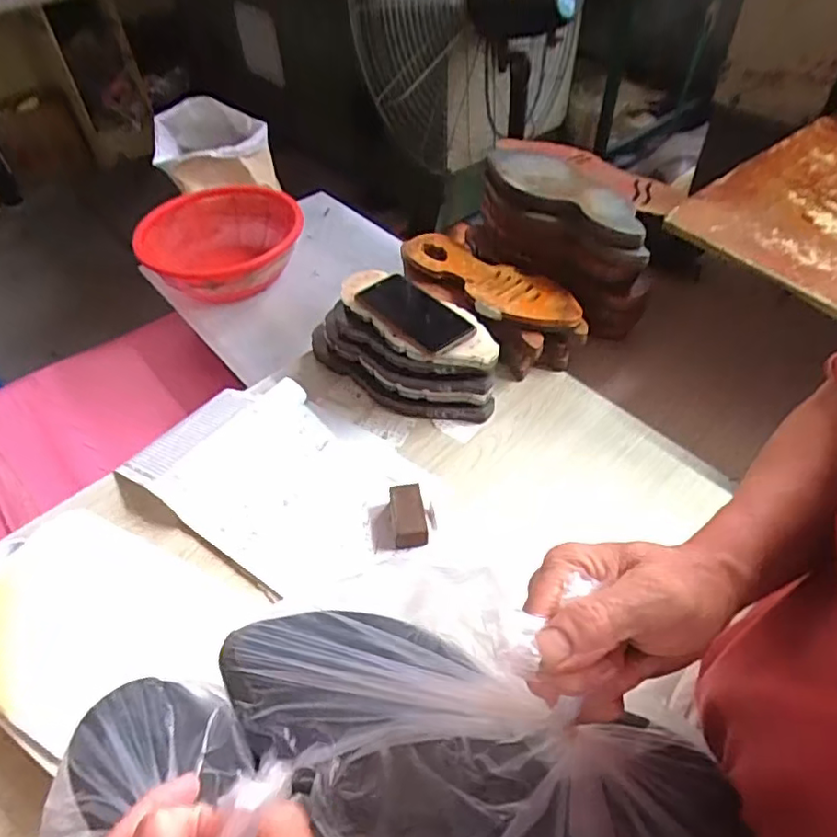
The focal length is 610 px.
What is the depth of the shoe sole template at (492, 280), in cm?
87.0
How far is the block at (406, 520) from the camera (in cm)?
70.0
